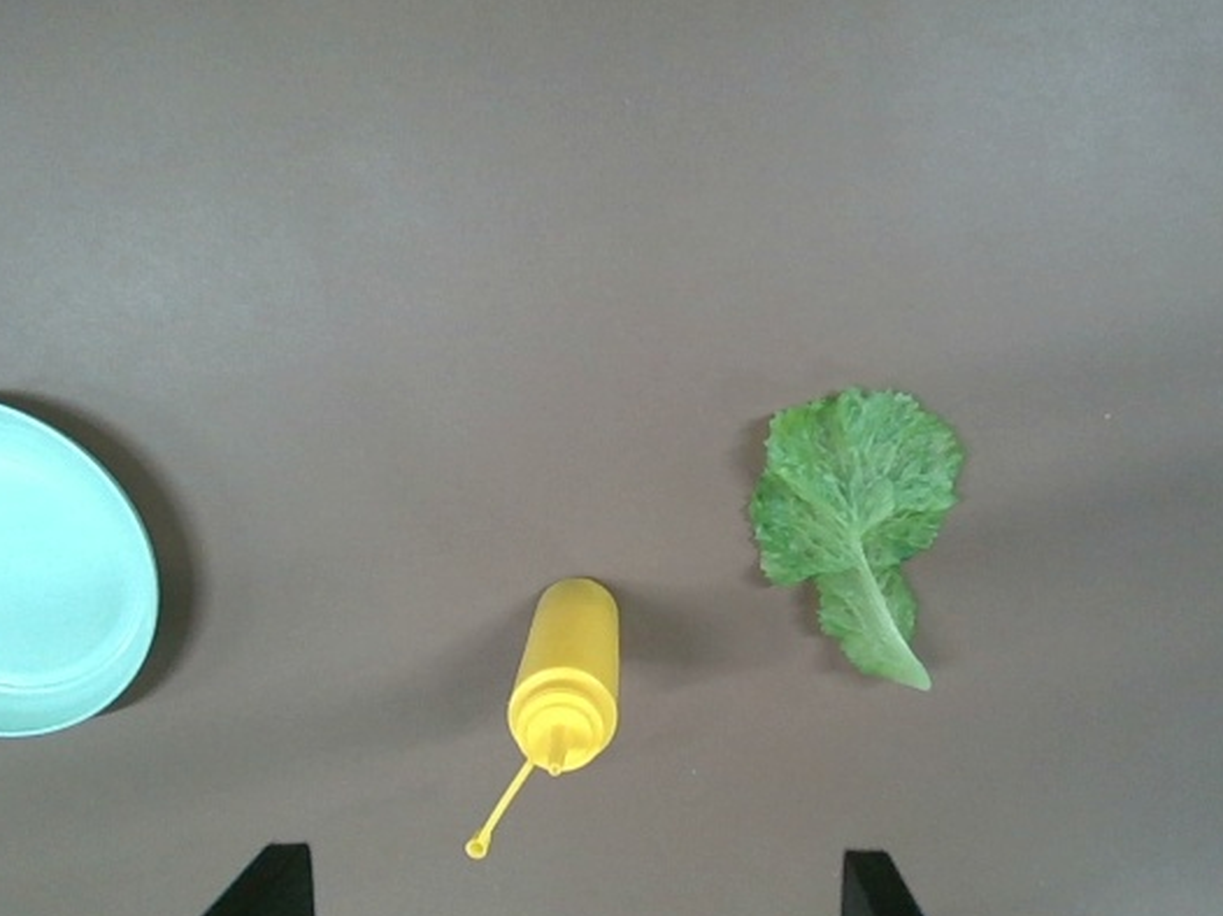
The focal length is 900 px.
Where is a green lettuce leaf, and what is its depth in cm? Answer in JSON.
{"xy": [854, 494], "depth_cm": 48.5}
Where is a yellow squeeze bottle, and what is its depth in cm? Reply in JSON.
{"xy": [563, 700], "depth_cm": 38.2}
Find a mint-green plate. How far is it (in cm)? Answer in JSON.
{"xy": [26, 575], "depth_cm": 51.2}
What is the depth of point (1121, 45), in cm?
44.4
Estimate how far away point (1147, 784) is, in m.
0.56
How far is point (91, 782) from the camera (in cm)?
55.7
